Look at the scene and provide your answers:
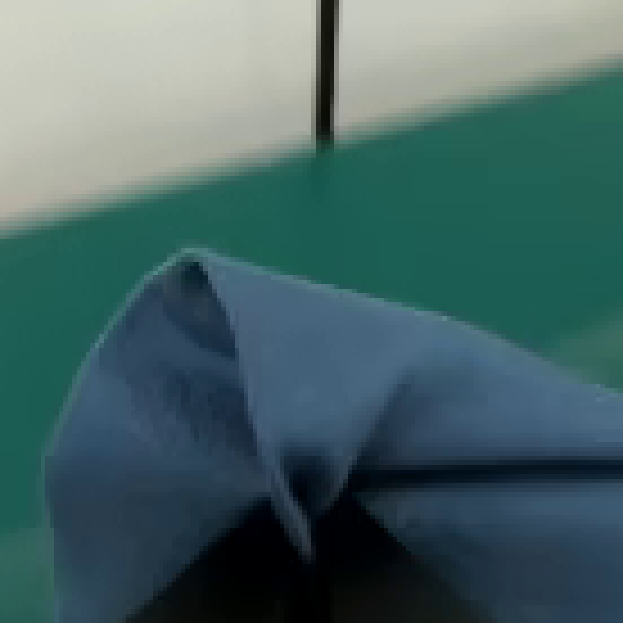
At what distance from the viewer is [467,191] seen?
3.077ft

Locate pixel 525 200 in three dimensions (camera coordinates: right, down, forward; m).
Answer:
(0.183, -0.095, 0.931)

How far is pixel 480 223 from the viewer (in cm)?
91.1

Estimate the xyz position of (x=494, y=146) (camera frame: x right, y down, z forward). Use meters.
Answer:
(0.165, -0.149, 0.981)

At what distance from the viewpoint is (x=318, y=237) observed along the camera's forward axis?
0.895 m

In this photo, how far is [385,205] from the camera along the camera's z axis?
924 millimetres

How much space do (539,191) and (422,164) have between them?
0.105m

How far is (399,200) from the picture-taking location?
928mm

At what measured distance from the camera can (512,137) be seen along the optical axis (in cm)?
98.9

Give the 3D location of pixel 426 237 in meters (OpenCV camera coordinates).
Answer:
(0.095, -0.062, 0.897)

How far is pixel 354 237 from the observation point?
89.6cm

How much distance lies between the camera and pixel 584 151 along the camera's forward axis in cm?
97.8

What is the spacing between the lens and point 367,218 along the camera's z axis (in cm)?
91.2
